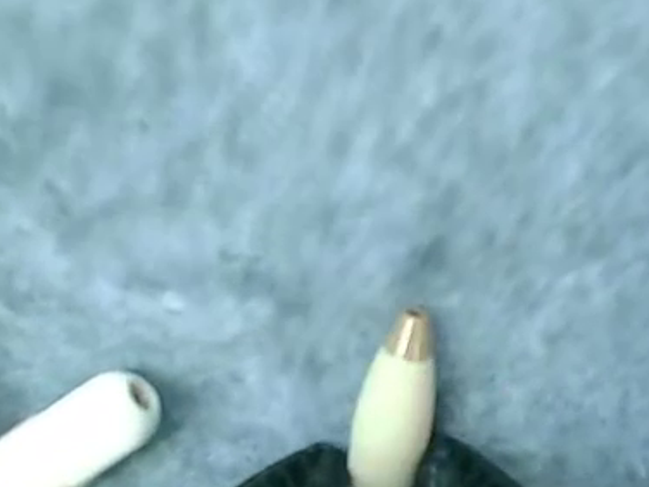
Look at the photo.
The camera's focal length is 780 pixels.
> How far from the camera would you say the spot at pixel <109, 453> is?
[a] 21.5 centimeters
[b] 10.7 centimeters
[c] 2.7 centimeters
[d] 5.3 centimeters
b
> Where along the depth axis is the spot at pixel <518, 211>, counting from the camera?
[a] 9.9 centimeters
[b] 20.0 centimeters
a
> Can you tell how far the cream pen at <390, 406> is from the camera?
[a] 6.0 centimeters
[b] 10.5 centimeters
b
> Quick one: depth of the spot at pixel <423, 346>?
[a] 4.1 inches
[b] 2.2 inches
a
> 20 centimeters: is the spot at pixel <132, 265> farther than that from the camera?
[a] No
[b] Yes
a
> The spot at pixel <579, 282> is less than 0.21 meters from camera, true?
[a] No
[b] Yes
b
